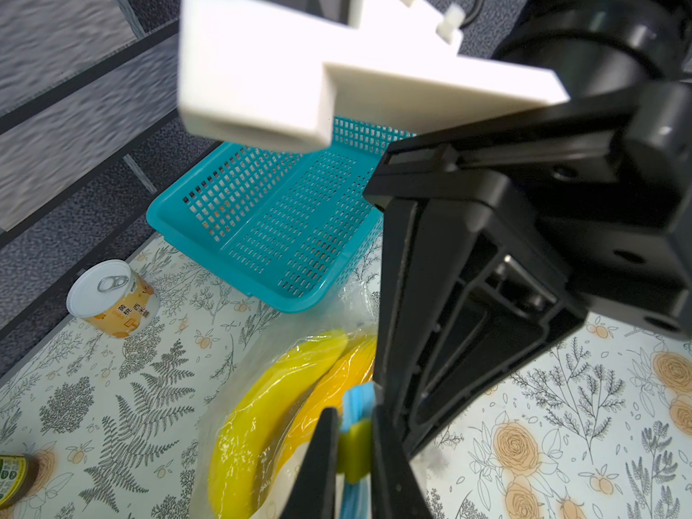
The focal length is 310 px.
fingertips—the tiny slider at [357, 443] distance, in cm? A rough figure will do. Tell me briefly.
The distance separating the tiny slider at [357, 443] from the fingertips is 1cm.

